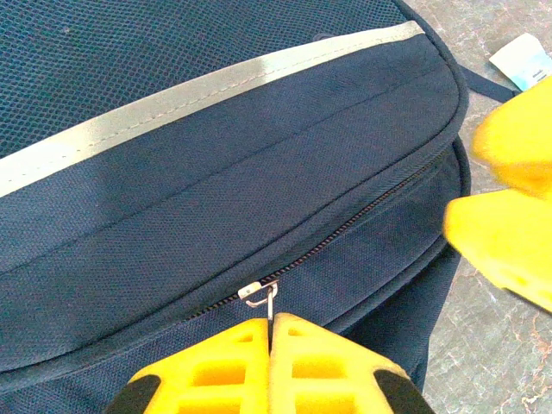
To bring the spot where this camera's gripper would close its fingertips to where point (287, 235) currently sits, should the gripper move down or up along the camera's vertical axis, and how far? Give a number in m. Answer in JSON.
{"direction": "up", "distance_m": 0.026}

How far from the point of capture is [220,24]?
13.2 centimetres

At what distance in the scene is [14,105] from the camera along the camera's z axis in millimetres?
100

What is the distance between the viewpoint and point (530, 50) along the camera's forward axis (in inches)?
15.18

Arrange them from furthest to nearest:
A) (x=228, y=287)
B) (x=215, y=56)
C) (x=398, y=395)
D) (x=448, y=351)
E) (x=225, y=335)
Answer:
(x=448, y=351) > (x=215, y=56) > (x=228, y=287) > (x=225, y=335) > (x=398, y=395)

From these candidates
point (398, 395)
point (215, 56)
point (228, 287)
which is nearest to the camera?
point (398, 395)

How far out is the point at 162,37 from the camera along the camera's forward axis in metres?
0.123

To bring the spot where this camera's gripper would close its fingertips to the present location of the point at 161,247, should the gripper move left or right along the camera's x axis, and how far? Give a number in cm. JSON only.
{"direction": "left", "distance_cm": 3.4}

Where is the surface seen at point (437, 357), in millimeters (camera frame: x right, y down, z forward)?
(111, 101, 226)

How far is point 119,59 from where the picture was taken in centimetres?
11.5

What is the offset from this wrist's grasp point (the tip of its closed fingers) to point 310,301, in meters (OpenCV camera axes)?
(0.014, 0.002, 0.041)

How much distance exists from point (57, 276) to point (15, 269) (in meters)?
0.010

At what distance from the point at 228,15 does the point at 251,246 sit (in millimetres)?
94

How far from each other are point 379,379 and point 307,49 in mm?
124

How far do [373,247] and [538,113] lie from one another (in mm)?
87

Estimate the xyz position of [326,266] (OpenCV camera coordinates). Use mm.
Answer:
(23, 24, 140)

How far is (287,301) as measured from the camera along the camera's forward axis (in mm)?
131

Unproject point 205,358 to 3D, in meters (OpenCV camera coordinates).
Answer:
(-0.014, 0.032, 0.072)

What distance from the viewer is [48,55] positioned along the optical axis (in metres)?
0.108

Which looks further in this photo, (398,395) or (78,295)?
(78,295)

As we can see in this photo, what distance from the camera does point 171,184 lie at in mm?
107

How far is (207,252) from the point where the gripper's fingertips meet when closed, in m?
0.031

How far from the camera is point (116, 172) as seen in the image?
10.2 centimetres

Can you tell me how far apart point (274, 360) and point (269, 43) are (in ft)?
0.388

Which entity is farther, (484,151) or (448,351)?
(448,351)

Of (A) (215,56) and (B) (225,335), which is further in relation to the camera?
(A) (215,56)

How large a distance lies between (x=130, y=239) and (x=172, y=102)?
4.8 cm
